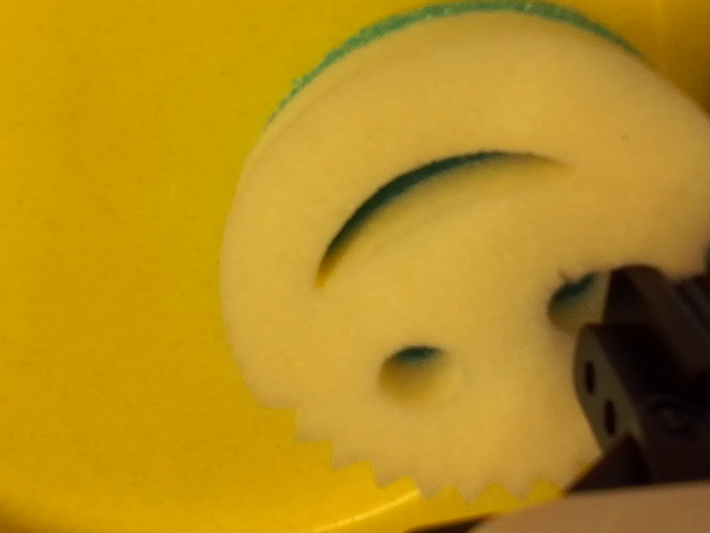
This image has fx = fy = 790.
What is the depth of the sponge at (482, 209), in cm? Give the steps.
Real size: about 9.5 cm
Endpoints: (332, 451), (591, 34)
Size in the image = sqrt((591 - 332)^2 + (451 - 34)^2) = 491 px
Distance from the camera = focal length * real size / size in the image = 790 * 9.5 / 491 = 15.3 cm
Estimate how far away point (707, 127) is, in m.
0.136
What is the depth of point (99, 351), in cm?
19.9
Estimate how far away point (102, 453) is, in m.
0.215
